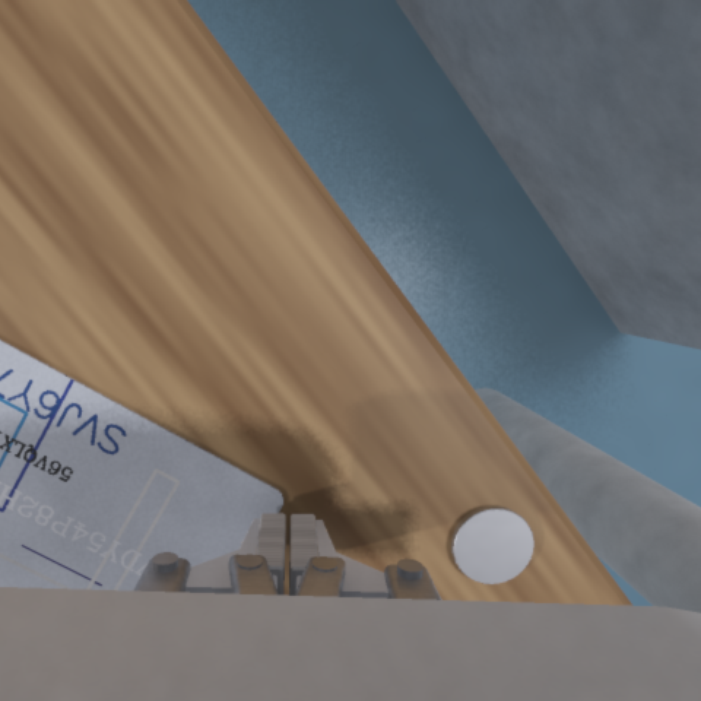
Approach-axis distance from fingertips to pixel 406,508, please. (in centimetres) Approx. 0.6 centimetres.
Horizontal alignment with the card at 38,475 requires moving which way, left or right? Left.
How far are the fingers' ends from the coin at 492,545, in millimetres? Approx. 48 millimetres.
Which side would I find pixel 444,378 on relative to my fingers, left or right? Right.
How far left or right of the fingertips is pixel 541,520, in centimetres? Right by 5.9 centimetres.
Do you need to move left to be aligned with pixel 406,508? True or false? False.
